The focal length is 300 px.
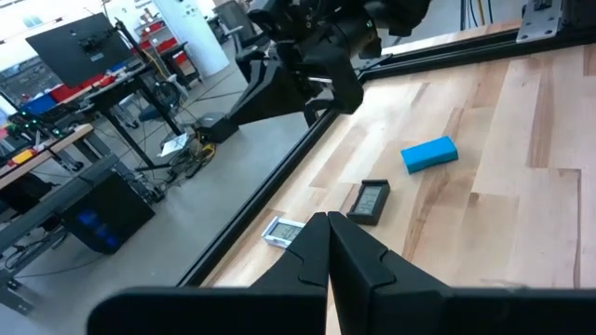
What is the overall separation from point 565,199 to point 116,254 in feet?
9.246

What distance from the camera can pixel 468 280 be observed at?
0.828ft

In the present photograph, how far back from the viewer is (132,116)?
369.0 cm

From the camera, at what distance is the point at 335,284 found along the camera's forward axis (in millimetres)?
88

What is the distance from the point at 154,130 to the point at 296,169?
3.838 m

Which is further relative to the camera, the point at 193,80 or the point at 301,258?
the point at 193,80

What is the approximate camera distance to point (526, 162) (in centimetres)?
32.0

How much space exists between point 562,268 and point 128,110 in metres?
4.186

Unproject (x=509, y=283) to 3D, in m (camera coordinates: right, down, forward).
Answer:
(0.166, 0.090, 0.237)

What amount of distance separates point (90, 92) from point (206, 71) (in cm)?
253.0

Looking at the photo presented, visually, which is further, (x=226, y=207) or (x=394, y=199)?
(x=226, y=207)

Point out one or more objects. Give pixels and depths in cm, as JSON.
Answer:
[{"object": "block", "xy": [428, 154], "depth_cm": 37.4}]

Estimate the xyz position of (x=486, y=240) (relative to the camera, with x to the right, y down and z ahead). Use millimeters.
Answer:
(169, 64, 273)

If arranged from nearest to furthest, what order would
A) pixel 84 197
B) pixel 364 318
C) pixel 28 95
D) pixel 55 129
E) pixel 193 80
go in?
pixel 364 318 → pixel 84 197 → pixel 55 129 → pixel 28 95 → pixel 193 80

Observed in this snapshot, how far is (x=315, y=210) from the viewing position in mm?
407

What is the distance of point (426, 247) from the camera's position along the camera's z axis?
0.963ft

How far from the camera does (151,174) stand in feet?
10.831

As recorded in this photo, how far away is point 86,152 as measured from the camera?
2652 millimetres
